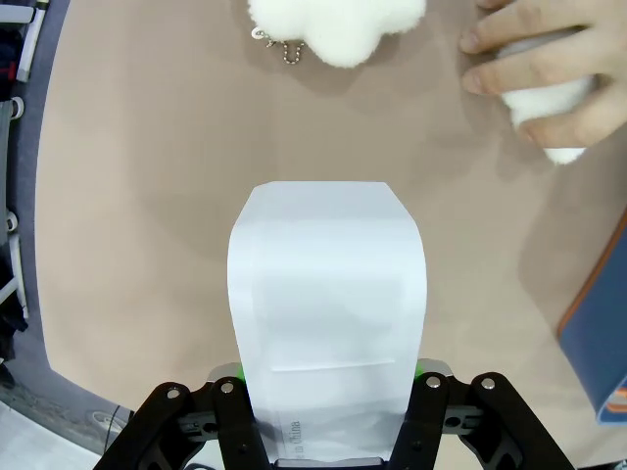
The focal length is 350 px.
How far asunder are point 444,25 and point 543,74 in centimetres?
7.4

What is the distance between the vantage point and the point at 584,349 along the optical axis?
0.23 metres

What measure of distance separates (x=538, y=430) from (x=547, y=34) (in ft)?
0.56

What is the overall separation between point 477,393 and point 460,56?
184 mm

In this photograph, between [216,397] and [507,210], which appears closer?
[216,397]

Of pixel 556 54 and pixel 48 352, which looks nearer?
pixel 556 54

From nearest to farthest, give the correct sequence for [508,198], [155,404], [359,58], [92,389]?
[155,404], [359,58], [508,198], [92,389]

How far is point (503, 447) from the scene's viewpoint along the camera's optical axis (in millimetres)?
83

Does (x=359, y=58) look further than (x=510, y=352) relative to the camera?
No

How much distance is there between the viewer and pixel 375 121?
198 mm

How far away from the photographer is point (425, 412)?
0.308ft

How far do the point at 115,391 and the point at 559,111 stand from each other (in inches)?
16.65

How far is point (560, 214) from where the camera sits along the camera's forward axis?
233 mm

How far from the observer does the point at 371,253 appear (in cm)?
8.3

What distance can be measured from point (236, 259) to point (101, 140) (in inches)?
7.03

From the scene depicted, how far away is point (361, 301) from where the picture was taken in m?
0.08

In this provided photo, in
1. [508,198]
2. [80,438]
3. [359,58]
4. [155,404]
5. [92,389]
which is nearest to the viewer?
[155,404]

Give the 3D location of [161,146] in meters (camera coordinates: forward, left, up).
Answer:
(0.196, 0.098, 0.066)

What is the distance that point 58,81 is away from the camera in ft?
0.55

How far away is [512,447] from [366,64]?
0.634 feet

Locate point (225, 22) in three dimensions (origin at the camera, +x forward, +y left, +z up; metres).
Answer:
(0.164, 0.053, 0.130)

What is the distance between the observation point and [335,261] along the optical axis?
0.268 ft

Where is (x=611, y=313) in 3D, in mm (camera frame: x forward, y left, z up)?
(211, -232, -48)
